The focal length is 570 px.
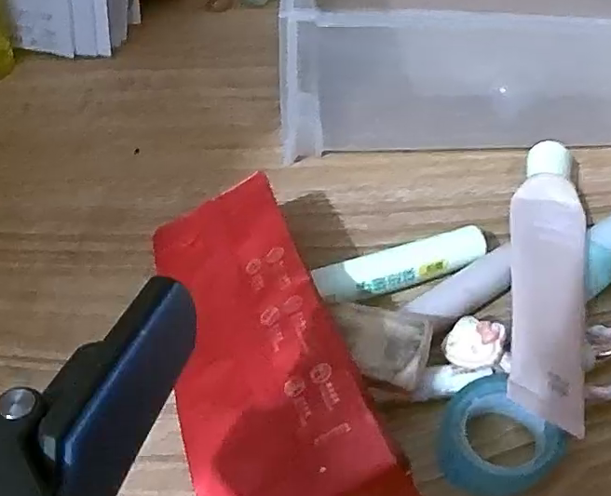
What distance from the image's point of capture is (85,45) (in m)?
0.316

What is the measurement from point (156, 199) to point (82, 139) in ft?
0.211

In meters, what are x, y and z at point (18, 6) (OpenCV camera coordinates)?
(-0.185, -0.133, 0.300)

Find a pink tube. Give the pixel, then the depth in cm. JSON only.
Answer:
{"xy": [545, 291], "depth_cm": 18.3}

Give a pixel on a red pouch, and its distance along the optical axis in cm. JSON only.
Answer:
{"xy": [277, 375], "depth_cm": 16.2}

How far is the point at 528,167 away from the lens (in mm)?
243

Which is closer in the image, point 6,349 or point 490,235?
point 6,349

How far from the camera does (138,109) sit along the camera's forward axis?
0.292 m

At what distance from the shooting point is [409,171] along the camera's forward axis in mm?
262

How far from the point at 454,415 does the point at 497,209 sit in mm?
111

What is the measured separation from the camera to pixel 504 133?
261mm

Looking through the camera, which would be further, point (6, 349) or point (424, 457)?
point (6, 349)

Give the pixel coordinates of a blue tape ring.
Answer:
[498, 440]

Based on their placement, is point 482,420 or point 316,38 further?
point 316,38

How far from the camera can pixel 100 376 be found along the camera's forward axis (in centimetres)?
8.7

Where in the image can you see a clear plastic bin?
(508, 68)

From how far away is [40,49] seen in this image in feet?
1.057

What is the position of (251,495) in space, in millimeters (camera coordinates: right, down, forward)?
(-17, 66, 141)

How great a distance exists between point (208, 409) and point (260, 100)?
18.4 cm

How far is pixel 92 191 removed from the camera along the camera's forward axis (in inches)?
10.01

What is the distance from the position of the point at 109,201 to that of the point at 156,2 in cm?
19.2
